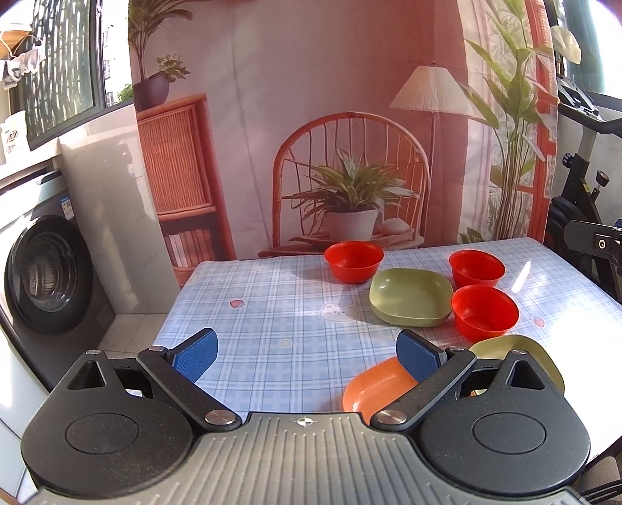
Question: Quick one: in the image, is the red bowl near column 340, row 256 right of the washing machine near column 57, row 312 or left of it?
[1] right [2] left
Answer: 1

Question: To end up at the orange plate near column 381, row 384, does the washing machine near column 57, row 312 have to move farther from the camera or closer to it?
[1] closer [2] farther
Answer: 1

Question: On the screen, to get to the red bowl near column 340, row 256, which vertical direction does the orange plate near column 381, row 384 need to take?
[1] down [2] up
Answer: 2

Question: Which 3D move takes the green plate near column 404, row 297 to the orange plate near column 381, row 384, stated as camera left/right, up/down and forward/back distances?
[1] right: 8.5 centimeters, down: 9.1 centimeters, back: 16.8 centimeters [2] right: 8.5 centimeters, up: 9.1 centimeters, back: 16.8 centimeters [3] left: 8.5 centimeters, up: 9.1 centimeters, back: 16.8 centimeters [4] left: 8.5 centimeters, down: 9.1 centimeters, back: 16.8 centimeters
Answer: 4

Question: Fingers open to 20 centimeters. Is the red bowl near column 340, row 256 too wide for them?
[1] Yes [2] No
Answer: 2

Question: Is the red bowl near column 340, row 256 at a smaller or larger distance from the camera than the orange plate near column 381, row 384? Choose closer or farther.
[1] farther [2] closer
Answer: 1

